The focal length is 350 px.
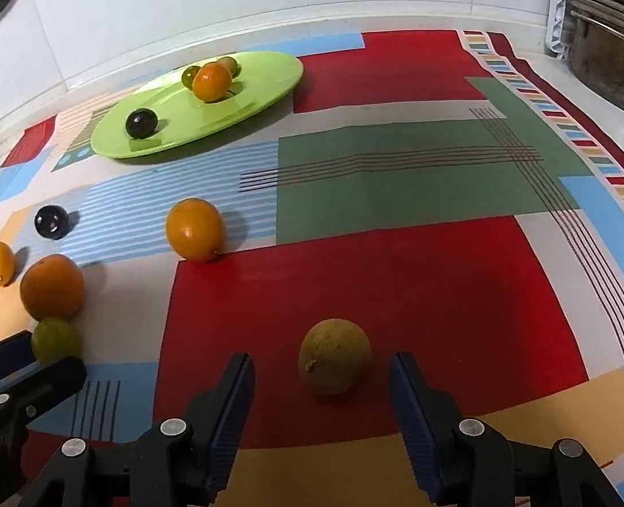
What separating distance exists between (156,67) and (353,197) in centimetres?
36.9

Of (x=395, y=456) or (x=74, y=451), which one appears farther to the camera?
(x=395, y=456)

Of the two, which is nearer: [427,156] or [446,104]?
[427,156]

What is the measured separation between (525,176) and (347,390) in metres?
0.176

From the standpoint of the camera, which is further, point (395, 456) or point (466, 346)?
point (466, 346)

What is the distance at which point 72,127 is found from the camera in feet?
1.245

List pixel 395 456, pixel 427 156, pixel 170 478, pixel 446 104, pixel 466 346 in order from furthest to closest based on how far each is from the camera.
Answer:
1. pixel 446 104
2. pixel 427 156
3. pixel 466 346
4. pixel 395 456
5. pixel 170 478

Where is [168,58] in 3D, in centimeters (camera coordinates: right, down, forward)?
(-18.8, -25.6, 38.2)

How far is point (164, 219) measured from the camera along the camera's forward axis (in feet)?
0.688

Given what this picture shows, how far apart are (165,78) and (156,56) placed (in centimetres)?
5.8

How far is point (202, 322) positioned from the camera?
0.155m

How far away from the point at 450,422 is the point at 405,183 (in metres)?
0.151

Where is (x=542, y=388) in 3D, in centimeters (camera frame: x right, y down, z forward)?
(9.3, 5.4, 11.2)

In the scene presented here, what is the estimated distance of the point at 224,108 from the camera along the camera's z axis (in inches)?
11.55

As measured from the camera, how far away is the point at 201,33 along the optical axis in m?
0.373

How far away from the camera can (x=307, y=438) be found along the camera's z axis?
0.382 feet

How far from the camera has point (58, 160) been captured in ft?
1.041

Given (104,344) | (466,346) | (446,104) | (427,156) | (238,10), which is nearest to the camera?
(466,346)

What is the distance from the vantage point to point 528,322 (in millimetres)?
132

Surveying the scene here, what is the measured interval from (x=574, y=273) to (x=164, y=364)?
20.5 cm

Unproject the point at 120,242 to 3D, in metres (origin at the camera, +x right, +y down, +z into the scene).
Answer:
(-0.123, -0.008, 0.202)

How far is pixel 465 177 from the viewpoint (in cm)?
19.9

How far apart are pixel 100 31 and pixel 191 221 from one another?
40.9cm
